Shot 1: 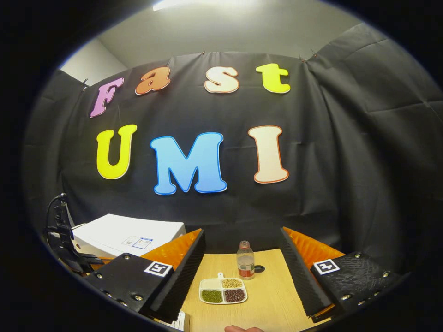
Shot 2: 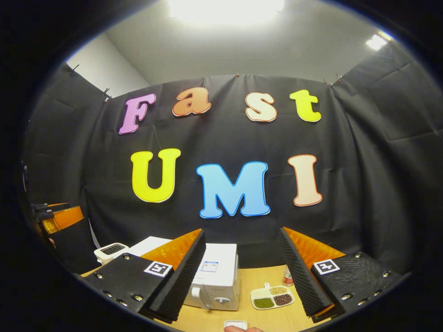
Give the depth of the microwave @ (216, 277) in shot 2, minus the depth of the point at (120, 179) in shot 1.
-0.345 m

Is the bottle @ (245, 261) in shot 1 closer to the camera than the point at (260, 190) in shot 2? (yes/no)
yes

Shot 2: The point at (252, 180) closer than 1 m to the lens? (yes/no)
yes

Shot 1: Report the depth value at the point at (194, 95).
0.680 m

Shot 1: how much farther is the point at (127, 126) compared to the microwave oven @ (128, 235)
0.285 m

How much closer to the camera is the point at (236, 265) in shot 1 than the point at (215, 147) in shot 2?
0.264 m

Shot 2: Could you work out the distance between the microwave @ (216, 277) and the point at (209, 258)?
0.126 m

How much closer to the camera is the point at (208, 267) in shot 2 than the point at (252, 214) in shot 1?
0.289 m

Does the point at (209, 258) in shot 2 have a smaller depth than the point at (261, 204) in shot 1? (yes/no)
yes

